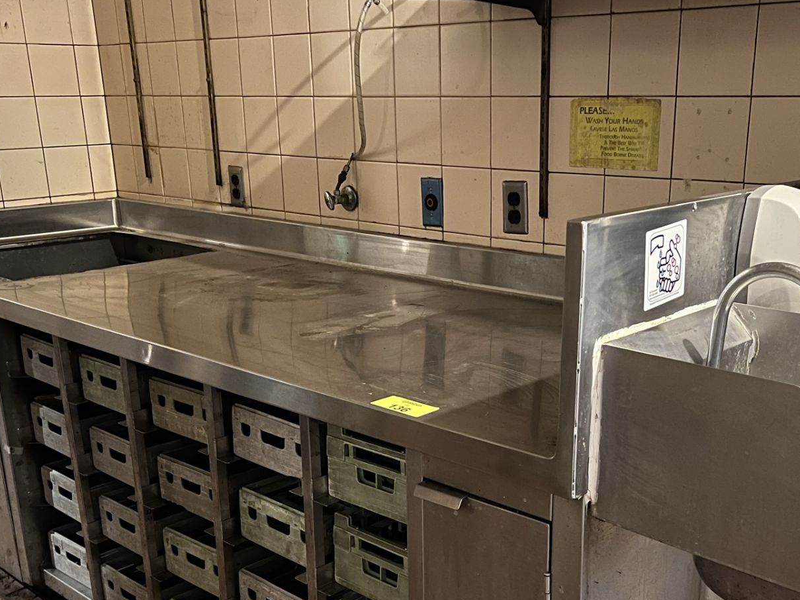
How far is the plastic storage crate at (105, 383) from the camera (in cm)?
229.3
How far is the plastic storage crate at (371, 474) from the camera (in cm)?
172.1
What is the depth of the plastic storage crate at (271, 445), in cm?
191.3
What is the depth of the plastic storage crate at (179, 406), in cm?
211.9
